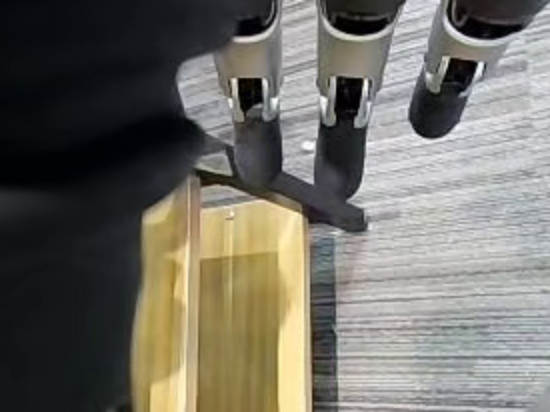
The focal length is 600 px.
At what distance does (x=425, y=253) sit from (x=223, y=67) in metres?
0.51

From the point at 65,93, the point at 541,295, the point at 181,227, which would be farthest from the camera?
the point at 541,295

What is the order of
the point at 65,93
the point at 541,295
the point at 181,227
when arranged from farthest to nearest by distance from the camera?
the point at 541,295
the point at 181,227
the point at 65,93

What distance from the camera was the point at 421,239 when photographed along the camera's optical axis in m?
0.61

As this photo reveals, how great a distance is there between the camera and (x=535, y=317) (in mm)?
538

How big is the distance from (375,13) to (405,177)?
53.0 cm

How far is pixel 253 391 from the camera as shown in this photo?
57.3 cm

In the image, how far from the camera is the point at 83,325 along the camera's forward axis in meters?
0.06

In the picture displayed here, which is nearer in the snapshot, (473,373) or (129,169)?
(129,169)

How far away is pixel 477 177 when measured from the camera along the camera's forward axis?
23.17 inches

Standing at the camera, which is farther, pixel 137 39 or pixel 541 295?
pixel 541 295

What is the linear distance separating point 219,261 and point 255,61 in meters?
0.50

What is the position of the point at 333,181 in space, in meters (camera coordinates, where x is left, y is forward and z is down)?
(-0.019, 0.194, -0.008)

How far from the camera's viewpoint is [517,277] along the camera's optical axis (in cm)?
55.2

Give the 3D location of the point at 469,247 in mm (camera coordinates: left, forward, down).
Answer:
(-190, 581, 40)

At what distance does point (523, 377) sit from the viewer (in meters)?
0.54

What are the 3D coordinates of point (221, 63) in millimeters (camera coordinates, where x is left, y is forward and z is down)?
(12, 131, -31)

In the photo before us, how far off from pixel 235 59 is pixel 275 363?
0.48 metres

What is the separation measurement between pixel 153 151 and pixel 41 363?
0.071 ft

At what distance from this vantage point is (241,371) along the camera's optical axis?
0.58 m

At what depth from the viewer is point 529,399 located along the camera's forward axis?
0.53 meters

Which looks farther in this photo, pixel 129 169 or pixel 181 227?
pixel 181 227

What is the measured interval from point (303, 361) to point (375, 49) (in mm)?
468
